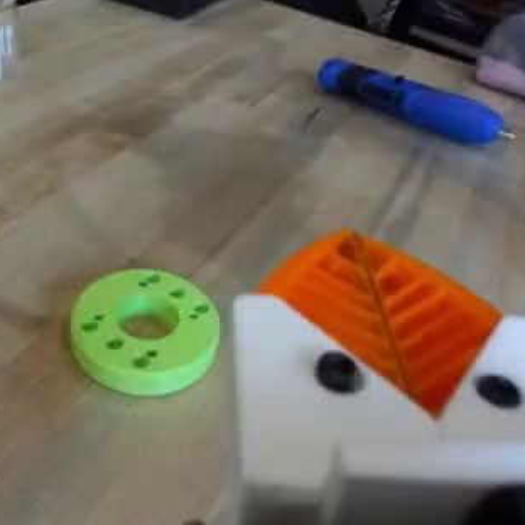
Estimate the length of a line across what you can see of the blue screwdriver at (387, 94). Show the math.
True size ≈ 23.5 cm
Edge pixels: (319, 72), (512, 136)
Size in the image = √((512 - 319)² + (136 - 72)²) = 203 px
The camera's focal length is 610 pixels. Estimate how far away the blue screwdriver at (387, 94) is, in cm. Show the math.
Distance = focal length · true size / size in the image = 610 · 23.5 / 203 = 70.6 cm
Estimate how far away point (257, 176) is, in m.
0.560
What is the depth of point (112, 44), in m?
0.759
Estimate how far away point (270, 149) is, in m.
0.605
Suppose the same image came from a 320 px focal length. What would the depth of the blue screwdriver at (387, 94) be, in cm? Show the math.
Distance = focal length · true size / size in the image = 320 · 23.5 / 203 = 37.0 cm
